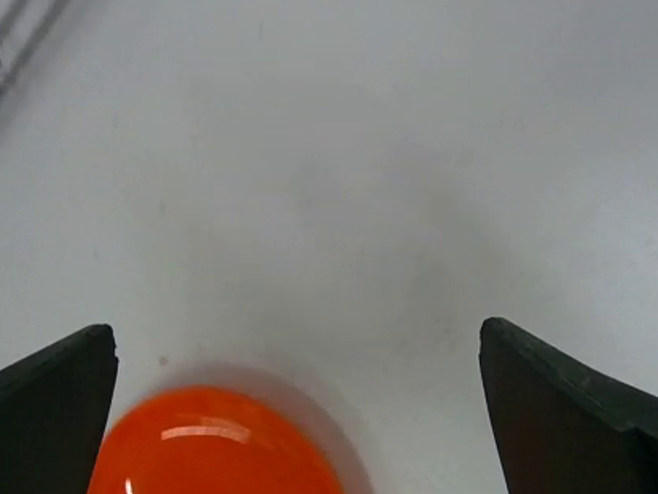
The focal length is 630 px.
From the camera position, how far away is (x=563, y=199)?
252mm

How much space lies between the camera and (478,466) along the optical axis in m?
0.262

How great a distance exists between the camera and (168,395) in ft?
0.998

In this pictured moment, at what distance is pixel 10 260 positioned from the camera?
1.172 feet

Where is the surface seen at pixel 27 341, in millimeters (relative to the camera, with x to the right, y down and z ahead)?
(-171, 54, 352)

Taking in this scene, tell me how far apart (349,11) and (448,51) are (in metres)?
0.050

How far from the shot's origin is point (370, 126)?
28.2 cm

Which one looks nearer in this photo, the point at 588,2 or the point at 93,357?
the point at 93,357

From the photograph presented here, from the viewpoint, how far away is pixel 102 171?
33.4cm

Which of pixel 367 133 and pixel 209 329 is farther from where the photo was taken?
pixel 209 329

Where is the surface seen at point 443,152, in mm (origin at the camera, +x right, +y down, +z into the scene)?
(49, -40, 270)

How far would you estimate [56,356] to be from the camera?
0.119 m

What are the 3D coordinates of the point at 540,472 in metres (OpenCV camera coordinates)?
(0.037, 0.039, 0.109)

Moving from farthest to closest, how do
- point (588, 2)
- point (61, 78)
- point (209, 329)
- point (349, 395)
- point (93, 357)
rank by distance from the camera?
point (61, 78)
point (209, 329)
point (349, 395)
point (588, 2)
point (93, 357)

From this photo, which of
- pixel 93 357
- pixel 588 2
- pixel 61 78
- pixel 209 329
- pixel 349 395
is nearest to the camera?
pixel 93 357

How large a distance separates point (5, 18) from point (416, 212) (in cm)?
26.6

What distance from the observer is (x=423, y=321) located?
271 mm

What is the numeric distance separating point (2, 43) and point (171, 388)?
0.727 feet

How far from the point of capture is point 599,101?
0.248 meters

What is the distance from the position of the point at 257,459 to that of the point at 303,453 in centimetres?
2.6

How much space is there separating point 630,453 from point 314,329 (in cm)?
21.7

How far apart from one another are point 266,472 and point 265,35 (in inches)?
8.08

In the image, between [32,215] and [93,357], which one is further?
[32,215]
